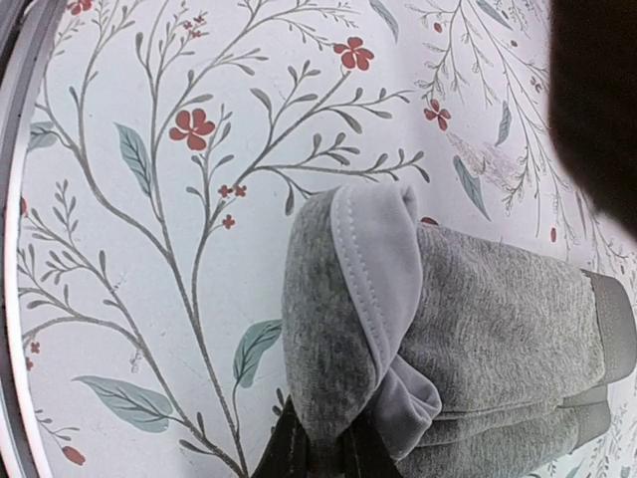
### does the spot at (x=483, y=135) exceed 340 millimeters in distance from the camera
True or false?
false

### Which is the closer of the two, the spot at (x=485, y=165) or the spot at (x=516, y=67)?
spot at (x=485, y=165)

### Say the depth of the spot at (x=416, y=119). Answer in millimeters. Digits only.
136

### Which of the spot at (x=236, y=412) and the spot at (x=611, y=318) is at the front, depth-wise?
spot at (x=236, y=412)

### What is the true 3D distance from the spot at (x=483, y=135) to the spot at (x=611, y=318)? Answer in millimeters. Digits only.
125

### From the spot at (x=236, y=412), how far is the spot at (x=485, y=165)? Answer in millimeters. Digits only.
145

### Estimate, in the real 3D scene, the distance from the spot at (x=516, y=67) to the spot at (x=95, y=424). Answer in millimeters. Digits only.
273

